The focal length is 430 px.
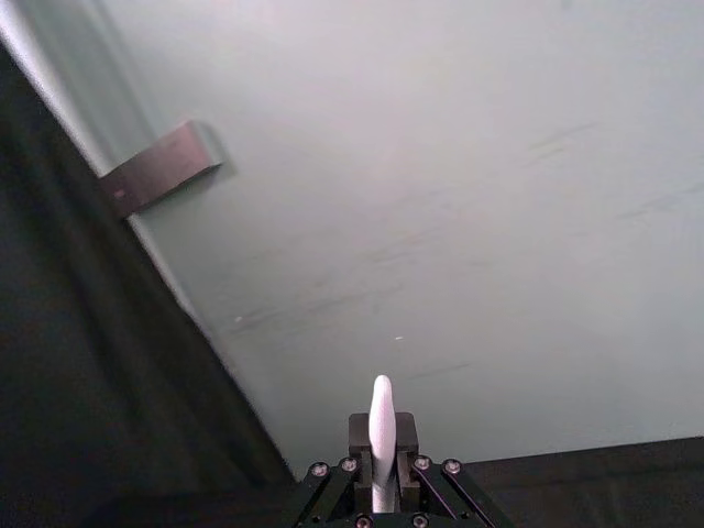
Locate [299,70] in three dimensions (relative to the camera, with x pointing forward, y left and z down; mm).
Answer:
(709, 85, -319)

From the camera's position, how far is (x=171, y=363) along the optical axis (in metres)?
0.939

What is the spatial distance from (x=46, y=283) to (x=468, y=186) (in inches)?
31.10

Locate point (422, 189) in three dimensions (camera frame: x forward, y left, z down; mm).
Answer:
(725, -120, -126)

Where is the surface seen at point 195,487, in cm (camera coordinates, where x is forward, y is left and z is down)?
(95.2, 34.6, 49.5)

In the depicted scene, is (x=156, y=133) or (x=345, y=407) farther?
(x=345, y=407)

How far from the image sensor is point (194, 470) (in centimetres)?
95.5

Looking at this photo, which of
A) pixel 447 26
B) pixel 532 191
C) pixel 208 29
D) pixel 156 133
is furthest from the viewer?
pixel 156 133

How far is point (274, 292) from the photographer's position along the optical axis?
893 mm

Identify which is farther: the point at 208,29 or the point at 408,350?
the point at 408,350

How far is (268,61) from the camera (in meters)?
0.717

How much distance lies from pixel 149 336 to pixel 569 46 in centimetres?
91.8

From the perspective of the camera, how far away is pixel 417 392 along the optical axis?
87.9 cm

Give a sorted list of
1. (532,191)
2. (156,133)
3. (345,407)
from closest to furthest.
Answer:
(532,191), (156,133), (345,407)

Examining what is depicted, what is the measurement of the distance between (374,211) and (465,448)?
0.531m

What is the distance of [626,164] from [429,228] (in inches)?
11.95

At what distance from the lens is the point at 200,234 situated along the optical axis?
2.936 ft

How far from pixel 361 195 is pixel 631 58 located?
0.432 metres

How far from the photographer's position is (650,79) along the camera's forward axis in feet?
1.897

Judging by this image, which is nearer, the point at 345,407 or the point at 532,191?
the point at 532,191

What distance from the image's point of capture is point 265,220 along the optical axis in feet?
2.742

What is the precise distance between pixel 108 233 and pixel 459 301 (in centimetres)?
71.0

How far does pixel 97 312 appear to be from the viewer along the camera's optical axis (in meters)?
0.865
